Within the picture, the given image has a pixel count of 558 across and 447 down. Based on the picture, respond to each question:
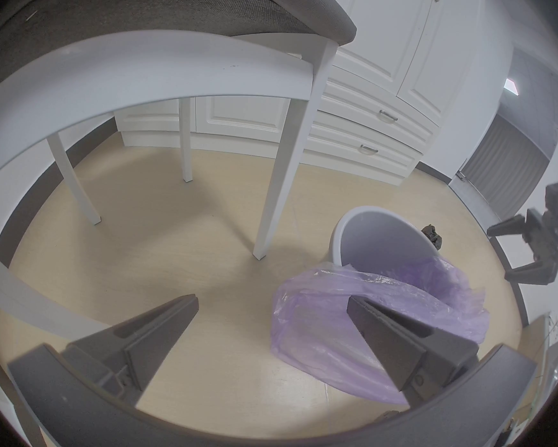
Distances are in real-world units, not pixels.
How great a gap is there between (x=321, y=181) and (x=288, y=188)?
1.692 feet

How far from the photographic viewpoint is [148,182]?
1.538 feet

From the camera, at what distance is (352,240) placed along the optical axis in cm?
28.0

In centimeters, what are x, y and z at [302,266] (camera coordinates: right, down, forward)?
(6.2, 11.1, 42.5)

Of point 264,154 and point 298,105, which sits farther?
point 264,154

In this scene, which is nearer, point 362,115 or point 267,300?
point 267,300

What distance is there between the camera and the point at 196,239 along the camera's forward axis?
39.2 centimetres

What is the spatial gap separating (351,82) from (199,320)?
2.853 ft

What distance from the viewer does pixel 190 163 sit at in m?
0.476

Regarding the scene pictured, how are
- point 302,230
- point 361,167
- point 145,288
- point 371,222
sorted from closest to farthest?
point 371,222
point 145,288
point 302,230
point 361,167

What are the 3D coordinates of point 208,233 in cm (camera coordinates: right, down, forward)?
(-18.4, 2.7, 41.3)

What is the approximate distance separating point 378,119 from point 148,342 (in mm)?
893

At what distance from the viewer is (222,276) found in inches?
13.89

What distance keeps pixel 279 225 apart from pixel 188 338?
36.5cm

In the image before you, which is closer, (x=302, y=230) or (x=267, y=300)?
(x=267, y=300)

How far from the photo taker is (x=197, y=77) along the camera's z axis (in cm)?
6.5

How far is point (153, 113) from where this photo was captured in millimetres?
486

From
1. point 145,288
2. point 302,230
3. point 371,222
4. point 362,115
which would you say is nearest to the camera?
point 371,222

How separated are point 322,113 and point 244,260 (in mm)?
624

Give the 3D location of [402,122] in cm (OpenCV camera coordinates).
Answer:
(59.2, -46.7, 60.3)

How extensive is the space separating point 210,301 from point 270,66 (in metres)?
0.380

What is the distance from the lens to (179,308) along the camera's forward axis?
71 millimetres

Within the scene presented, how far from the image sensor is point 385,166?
0.807 meters
